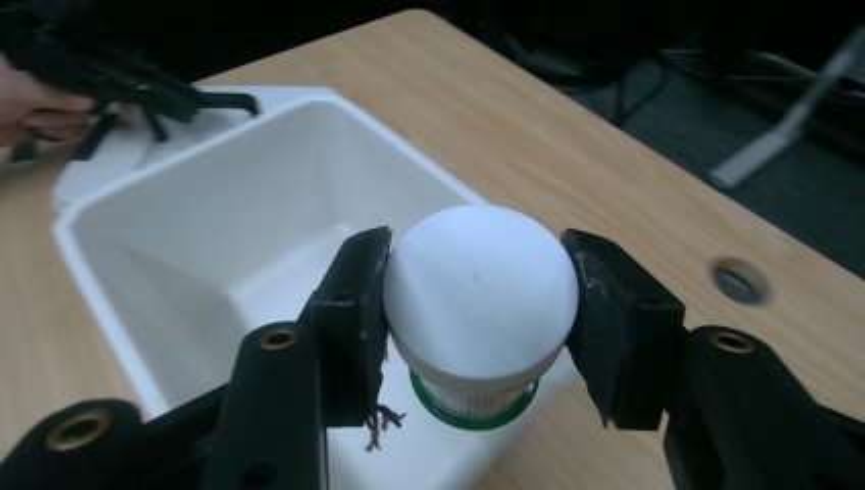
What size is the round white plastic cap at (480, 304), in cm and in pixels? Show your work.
Actual span ≈ 3.8 cm
Endpoints: (408, 232), (546, 371)
Apparent span = sqrt((546 - 408)^2 + (371 - 232)^2) = 196 px
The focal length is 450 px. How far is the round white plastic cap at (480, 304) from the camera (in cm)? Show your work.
Distance from the camera = focal length * actual span / apparent span = 450 * 3.8 / 196 = 8.7 cm
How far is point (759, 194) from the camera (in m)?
1.35
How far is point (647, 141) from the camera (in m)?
1.49
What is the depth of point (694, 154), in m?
1.46
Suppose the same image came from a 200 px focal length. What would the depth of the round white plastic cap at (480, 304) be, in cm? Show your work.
Distance from the camera = focal length * actual span / apparent span = 200 * 3.8 / 196 = 3.9 cm
